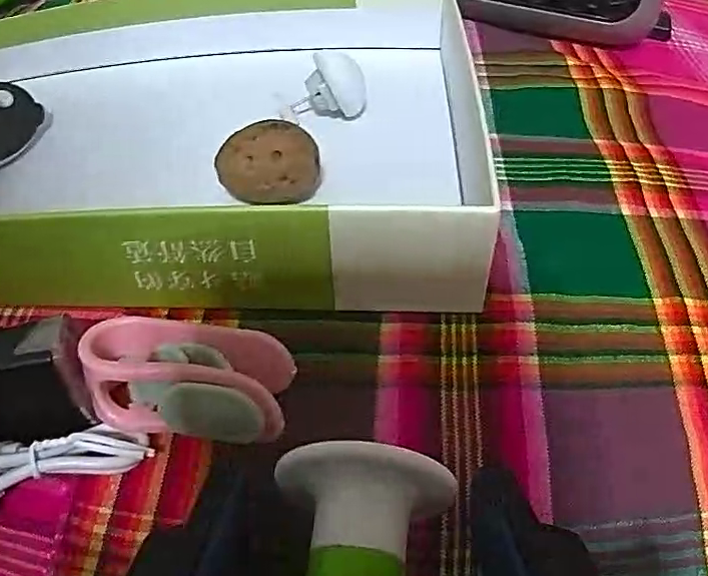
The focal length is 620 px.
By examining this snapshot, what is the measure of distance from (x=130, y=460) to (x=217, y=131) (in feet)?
0.421

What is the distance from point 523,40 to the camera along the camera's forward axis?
0.259 metres

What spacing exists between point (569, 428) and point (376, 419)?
4.5 centimetres

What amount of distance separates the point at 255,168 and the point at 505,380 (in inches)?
3.47

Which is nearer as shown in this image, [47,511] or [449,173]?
[47,511]

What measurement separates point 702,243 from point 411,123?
4.21 inches

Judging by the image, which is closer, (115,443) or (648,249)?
(115,443)

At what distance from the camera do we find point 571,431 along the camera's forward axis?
0.133 meters

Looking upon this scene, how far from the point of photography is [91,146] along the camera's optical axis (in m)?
0.213

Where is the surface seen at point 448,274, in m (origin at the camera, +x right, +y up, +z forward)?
(0.023, 0.003, 0.147)

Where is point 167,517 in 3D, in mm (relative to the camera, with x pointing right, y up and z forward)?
(-40, -49, 123)

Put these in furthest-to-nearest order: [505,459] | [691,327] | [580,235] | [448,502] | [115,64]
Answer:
[115,64] → [580,235] → [691,327] → [505,459] → [448,502]

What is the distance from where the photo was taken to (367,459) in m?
0.100

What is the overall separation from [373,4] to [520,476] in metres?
0.193

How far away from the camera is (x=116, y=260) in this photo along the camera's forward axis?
0.478ft

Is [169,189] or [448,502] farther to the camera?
[169,189]

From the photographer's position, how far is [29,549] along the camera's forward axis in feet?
0.380

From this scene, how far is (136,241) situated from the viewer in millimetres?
141

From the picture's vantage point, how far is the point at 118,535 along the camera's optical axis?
0.119 meters

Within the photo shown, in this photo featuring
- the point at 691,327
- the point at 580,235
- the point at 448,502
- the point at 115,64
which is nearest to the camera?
the point at 448,502

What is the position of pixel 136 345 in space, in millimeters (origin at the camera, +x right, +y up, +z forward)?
(-49, -12, 132)

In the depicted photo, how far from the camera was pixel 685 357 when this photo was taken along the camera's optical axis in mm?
145

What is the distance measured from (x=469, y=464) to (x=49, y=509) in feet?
0.316
